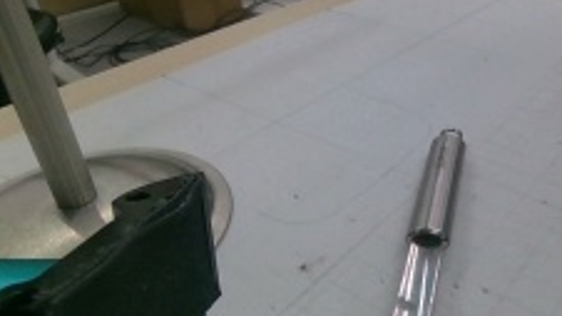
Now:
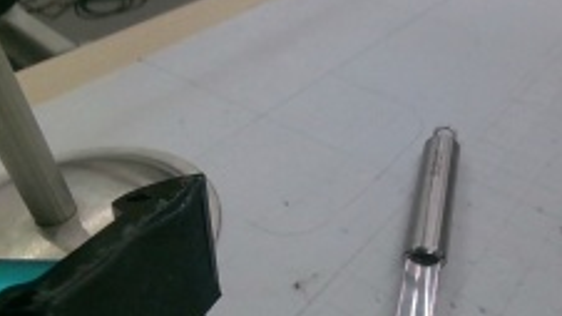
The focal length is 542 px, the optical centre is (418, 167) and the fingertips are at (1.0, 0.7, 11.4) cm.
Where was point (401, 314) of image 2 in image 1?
[403, 293]
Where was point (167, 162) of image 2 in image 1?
[184, 160]
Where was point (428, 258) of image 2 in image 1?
[431, 239]
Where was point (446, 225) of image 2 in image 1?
[450, 214]
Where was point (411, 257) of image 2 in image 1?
[415, 240]
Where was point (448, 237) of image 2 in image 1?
[452, 225]
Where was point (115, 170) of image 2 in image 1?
[133, 166]
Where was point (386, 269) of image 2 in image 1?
[391, 254]
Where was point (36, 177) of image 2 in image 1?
[60, 161]
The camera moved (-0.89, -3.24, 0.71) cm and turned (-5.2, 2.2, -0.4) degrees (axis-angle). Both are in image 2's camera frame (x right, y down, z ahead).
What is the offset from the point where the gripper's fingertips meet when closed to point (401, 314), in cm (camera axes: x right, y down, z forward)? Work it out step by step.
In image 1: (403, 293)
Lens distortion: small
Corrected for the turn = (403, 293) rotated by (5.2, -2.2, 0.4) degrees = (382, 242)
Parallax in y = 242 - 314 = -72 px
Pixels from centre = 242 - 167 = 75 px
Depth = (focal length * move down - pixels from centre * move ahead) / parallax = (542 * (-3.24) - 75 * 0.71) / (-72) = (-1756.08 - 53.25) / (-72) = -1809.33 / (-72) = 25.1 cm
Right of the camera = (x - centre x) * depth / focal length = (401 - 418) * 25.1 / 542 = -0.8 cm
Down from the camera = (y - centre y) * depth / focal length = (314 - 167) * 25.1 / 542 = 6.8 cm
From the fingertips = (right, down, depth) - fingertips = (-0.8, 6.8, 25.1) - (1.0, 0.7, 11.4) = (-1.8, 6.1, 13.7) cm
Is that point where the fingertips would close? no
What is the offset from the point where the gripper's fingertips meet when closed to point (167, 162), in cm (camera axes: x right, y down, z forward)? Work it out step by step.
In image 1: (184, 160)
Lens distortion: small
Corrected for the turn = (184, 160) rotated by (5.2, -2.2, 0.4) degrees = (158, 108)
Parallax in y = 108 - 162 = -54 px
Pixels from centre = 108 - 167 = -59 px
Depth = (focal length * move down - pixels from centre * move ahead) / parallax = (542 * (-3.24) - (-59) * 0.71) / (-54) = (-1756.08 - (-41.89)) / (-54) = -1714.19 / (-54) = 31.7 cm
Right of the camera = (x - centre x) * depth / focal length = (167 - 418) * 31.7 / 542 = -14.7 cm
Down from the camera = (y - centre y) * depth / focal length = (162 - 167) * 31.7 / 542 = -0.3 cm
From the fingertips = (right, down, depth) - fingertips = (-14.7, -0.3, 31.7) - (1.0, 0.7, 11.4) = (-15.7, -1.0, 20.3) cm
Is that point where the fingertips would close? no
